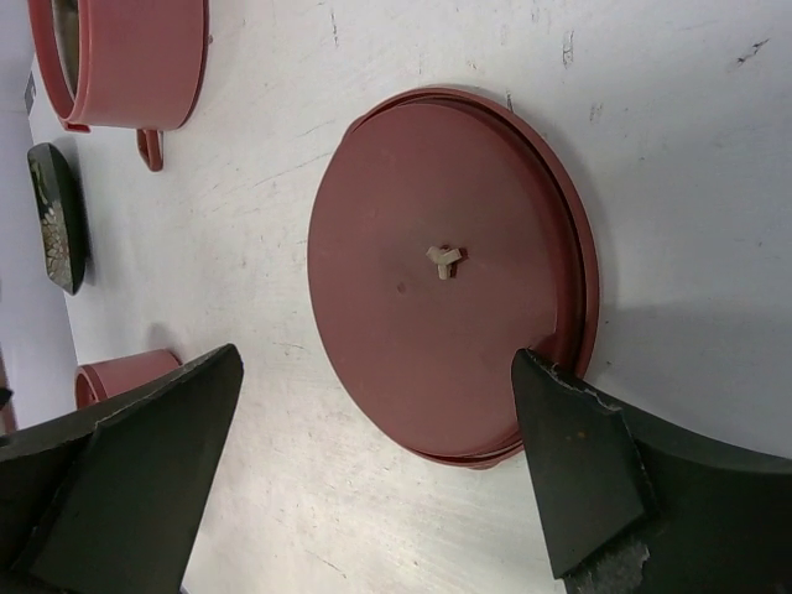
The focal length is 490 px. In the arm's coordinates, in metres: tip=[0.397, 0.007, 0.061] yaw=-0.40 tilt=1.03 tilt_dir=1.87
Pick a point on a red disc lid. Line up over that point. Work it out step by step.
Red disc lid: pixel (447, 254)
Where the gripper would land: (450, 340)
Gap right in the picture ~ 0.000 m
Gap up in the picture ~ 0.030 m
Picture right, in the arm's axes = (cos(yaw), sin(yaw)) = (cos(-0.40), sin(-0.40)) = (0.921, -0.389)
Picture up, in the arm's axes = (-sin(yaw), cos(yaw)) = (0.389, 0.921)
Move = gap right * picture right + gap up * picture up = 0.000 * (0.921, -0.389) + 0.030 * (0.389, 0.921) = (0.012, 0.028) m
New position = tip + move = (0.397, 0.007) + (0.012, 0.028) = (0.409, 0.035) m
Length of the move = sqrt(0.012**2 + 0.028**2) = 0.030 m
Lined up to begin with (within 0.02 m)? 0.030 >= 0.02, so no
